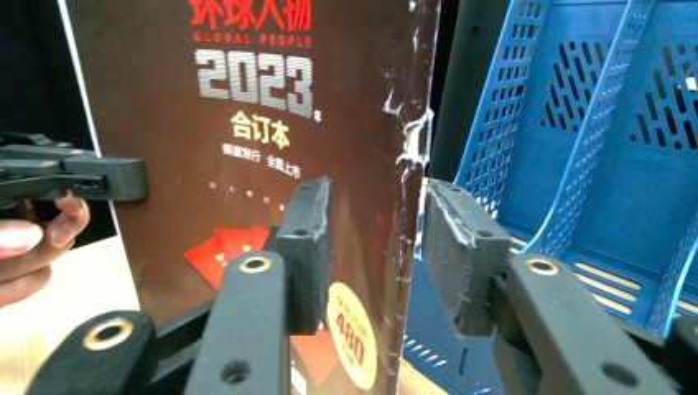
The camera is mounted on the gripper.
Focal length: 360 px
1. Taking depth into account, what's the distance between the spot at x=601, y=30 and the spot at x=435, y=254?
Estimated: 14.1 in.
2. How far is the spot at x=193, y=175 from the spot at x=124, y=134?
My estimate is 1.9 in.
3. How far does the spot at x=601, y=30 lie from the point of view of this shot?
It's 12.9 in away.
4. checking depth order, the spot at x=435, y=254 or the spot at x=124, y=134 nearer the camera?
The spot at x=435, y=254 is closer.
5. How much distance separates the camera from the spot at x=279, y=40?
The spot at x=279, y=40 sits about 5.1 in away.
